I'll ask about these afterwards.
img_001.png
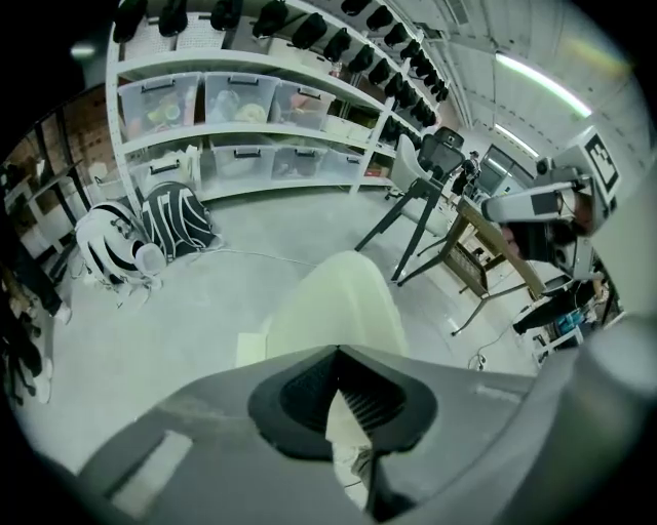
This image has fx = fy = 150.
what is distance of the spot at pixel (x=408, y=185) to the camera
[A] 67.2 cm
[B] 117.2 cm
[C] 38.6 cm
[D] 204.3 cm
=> [A] 67.2 cm
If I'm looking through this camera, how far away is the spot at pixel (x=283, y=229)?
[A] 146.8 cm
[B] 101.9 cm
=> [B] 101.9 cm
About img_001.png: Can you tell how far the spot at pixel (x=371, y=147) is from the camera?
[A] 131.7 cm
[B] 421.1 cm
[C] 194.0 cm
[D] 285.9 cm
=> [A] 131.7 cm
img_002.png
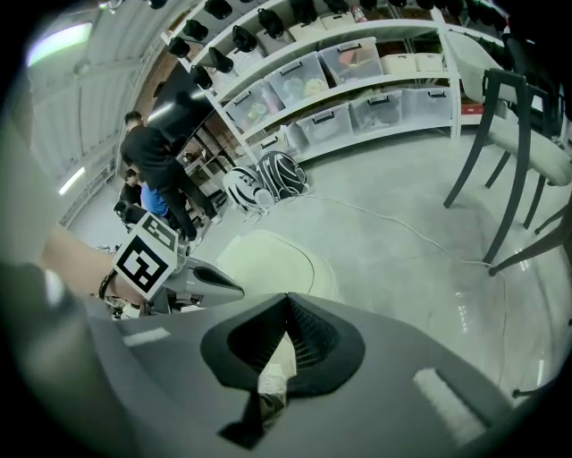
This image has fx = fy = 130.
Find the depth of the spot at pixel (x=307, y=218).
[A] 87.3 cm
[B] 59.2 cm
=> [A] 87.3 cm
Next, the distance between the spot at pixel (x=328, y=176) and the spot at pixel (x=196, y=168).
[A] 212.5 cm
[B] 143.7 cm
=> [A] 212.5 cm
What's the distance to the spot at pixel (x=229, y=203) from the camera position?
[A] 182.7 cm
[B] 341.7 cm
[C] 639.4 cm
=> [A] 182.7 cm
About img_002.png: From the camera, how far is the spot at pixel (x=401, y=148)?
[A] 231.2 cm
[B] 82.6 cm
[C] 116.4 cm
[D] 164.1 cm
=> [B] 82.6 cm
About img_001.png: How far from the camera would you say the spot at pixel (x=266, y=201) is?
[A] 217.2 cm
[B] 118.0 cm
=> [B] 118.0 cm
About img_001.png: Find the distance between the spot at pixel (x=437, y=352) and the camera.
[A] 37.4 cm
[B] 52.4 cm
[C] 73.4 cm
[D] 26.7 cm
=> [C] 73.4 cm
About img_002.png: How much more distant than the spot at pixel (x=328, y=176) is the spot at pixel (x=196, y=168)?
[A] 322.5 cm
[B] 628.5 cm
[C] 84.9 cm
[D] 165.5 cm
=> [C] 84.9 cm
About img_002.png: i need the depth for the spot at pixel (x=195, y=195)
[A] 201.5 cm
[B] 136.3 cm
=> [B] 136.3 cm
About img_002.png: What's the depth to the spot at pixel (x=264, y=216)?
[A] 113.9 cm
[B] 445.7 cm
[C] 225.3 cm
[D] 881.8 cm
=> [A] 113.9 cm
